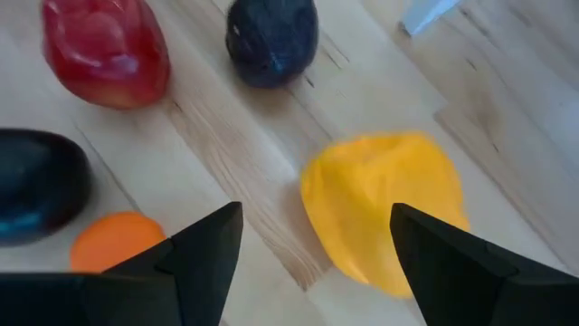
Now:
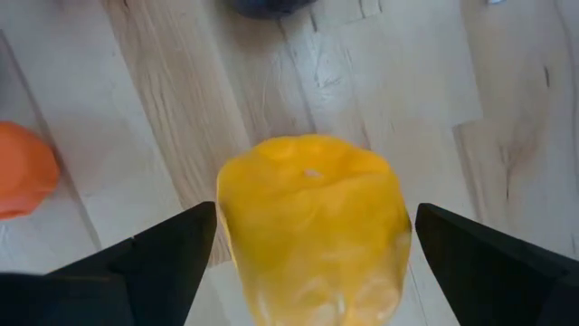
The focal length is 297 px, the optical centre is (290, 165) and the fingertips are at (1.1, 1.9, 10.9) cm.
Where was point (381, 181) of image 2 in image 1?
[417, 143]
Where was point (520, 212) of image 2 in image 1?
[512, 158]
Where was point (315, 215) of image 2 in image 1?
[387, 173]
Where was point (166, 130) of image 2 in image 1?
[237, 190]
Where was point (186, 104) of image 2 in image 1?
[244, 164]
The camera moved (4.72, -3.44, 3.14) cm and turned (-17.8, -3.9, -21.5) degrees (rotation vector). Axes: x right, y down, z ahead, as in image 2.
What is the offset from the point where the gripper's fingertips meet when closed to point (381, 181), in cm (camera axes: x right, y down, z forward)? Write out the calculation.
In image 1: (417, 143)
Lens distortion: small
Without the rotation = (417, 143) rotated by (17.8, 3.9, 21.5) degrees = (465, 103)
Parallax in x = 465 - 381 = 84 px
Pixels from centre = 465 - 290 = 175 px
Depth = (focal length * move right - pixels from centre * move ahead) / parallax = (297 * 4.72 - 175 * 3.14) / 84 = (1401.84 - 549.5) / 84 = 852.34 / 84 = 10.1 cm
Right of the camera = (x - centre x) * depth / focal length = (381 - 290) * 10.1 / 297 = 3.1 cm
Down from the camera = (y - centre y) * depth / focal length = (181 - 165) * 10.1 / 297 = 0.5 cm
From the fingertips = (right, down, depth) - fingertips = (3.1, 0.5, 10.1) - (1.1, 1.9, 10.9) = (2.0, -1.4, -0.8) cm
Would closing now pinch that exact spot? maybe
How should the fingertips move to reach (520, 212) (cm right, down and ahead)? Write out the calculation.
In image 1: (512, 158)
Lens distortion: small
Without the rotation = (512, 158) rotated by (17.8, 3.9, 21.5) degrees = (551, 156)
Parallax in y = 156 - 212 = -56 px
Pixels from centre = 156 - 165 = -9 px
Depth = (focal length * move down - pixels from centre * move ahead) / parallax = (297 * (-3.44) - (-9) * 3.14) / (-56) = (-1021.68 - (-28.26)) / (-56) = -993.42 / (-56) = 17.7 cm
Right of the camera ≈ 13.9 cm
Down from the camera ≈ 2.8 cm
From the fingertips = (right, down, depth) - fingertips = (13.9, 2.8, 17.7) - (1.1, 1.9, 10.9) = (12.8, 0.9, 6.8) cm
Would closing now pinch that exact spot? no
